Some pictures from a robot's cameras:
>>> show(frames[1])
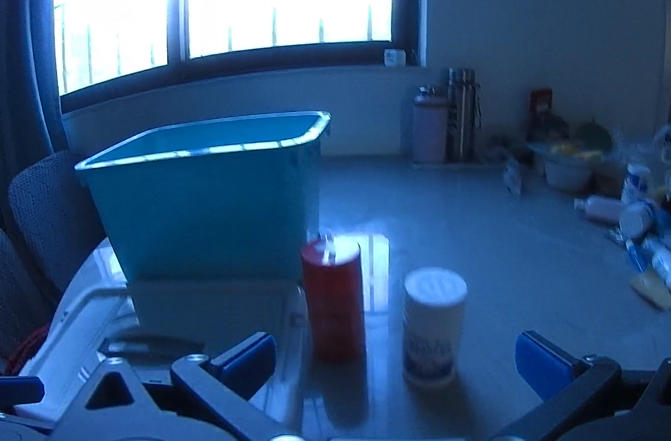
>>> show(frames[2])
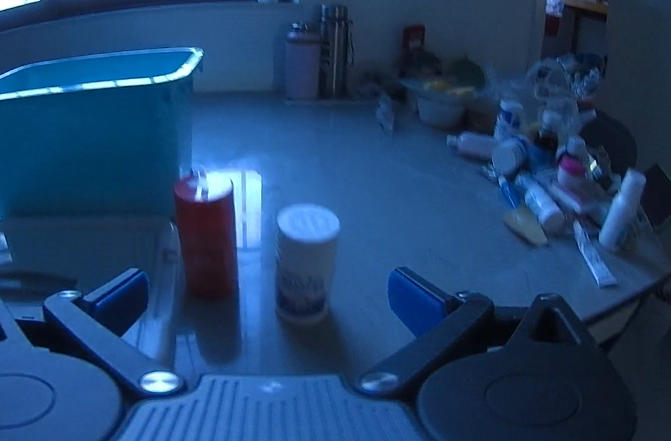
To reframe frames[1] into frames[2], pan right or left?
right
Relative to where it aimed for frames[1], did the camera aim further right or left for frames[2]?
right
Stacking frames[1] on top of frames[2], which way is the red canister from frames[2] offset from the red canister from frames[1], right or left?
left
